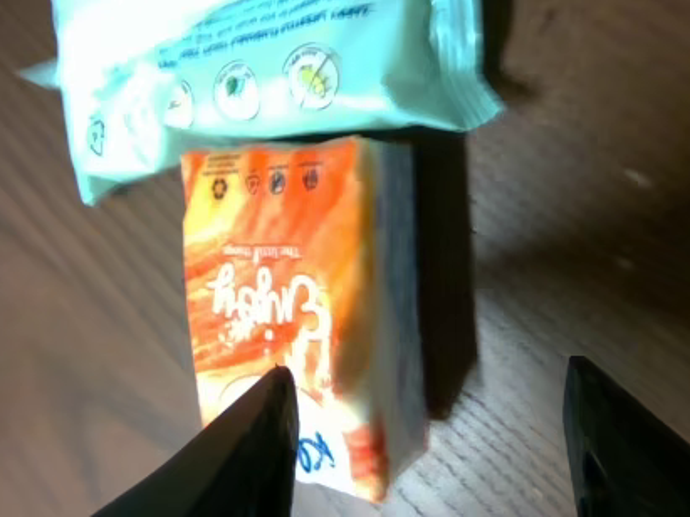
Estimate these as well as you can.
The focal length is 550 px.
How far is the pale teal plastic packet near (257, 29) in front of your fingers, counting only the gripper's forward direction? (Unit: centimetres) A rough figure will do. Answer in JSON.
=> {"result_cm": 4}
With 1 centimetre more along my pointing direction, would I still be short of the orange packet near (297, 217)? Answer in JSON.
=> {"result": true}
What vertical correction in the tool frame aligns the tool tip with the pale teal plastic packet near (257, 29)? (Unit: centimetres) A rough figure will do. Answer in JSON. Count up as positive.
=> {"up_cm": 6}
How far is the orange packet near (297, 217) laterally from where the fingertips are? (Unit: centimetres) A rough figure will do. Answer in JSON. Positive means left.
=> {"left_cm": 2}
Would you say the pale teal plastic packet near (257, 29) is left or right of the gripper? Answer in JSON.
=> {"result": "left"}
